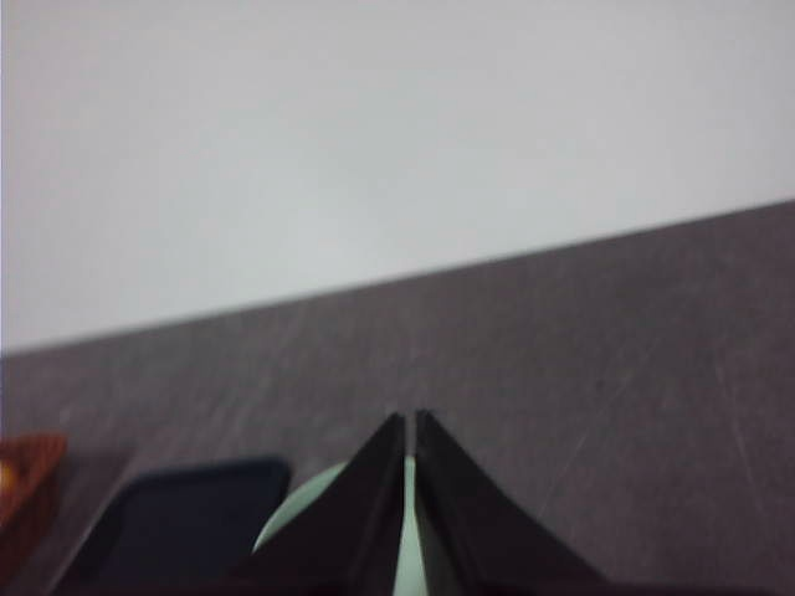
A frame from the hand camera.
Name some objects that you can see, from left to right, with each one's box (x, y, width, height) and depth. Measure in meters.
- brown wicker basket: [0, 433, 67, 154]; 0.462 m
- yellow fruit: [0, 461, 19, 36]; 0.465 m
- black tray: [58, 457, 231, 132]; 0.455 m

